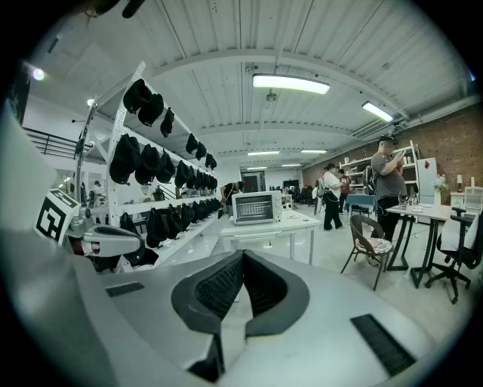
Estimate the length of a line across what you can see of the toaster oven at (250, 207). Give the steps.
Physical size ~ 40.9 cm
Edge pixels: (233, 209), (281, 205)
Size in pixels = sqrt((281 - 233)**2 + (209 - 205)**2) = 48 px
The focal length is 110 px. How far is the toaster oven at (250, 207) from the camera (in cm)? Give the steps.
Distance = focal length * physical size / size in pixels = 110 * 40.9 / 48 = 93.7 cm
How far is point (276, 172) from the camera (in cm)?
535.6
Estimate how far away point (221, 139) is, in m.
3.63
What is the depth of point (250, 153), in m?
4.18
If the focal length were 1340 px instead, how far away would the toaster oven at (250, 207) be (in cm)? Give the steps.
Distance = focal length * physical size / size in pixels = 1340 * 40.9 / 48 = 1141.8 cm
